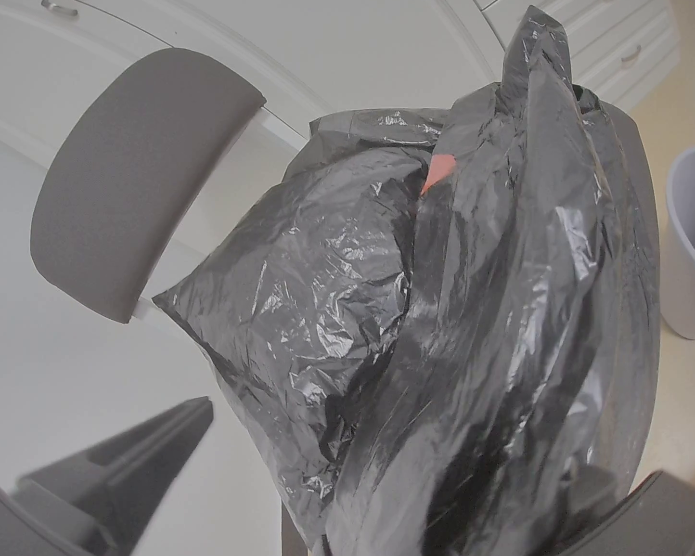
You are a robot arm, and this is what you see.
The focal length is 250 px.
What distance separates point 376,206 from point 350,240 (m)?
approx. 0.027 m
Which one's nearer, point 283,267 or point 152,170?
point 283,267
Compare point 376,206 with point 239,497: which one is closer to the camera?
point 376,206
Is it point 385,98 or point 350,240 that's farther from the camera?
point 385,98
